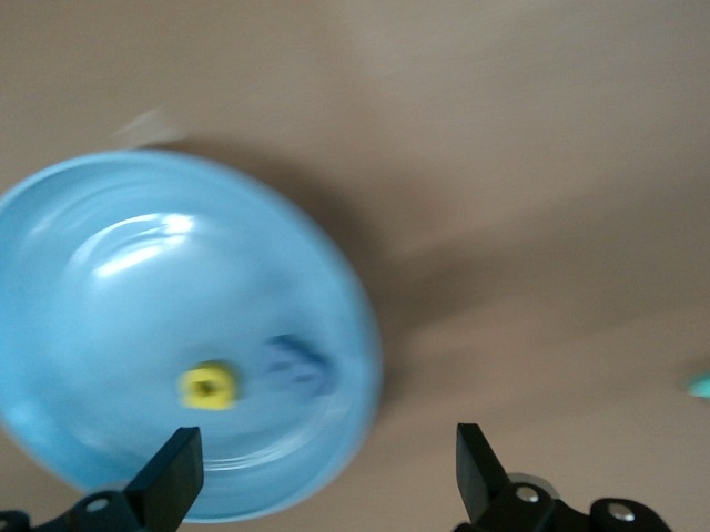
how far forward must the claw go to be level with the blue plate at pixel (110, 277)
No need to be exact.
around 5 cm
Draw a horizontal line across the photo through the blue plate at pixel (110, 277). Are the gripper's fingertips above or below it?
below
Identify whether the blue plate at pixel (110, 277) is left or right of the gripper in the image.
left
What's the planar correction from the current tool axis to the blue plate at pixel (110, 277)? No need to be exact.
left: 11 cm; up: 5 cm
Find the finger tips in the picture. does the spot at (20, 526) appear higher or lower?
lower
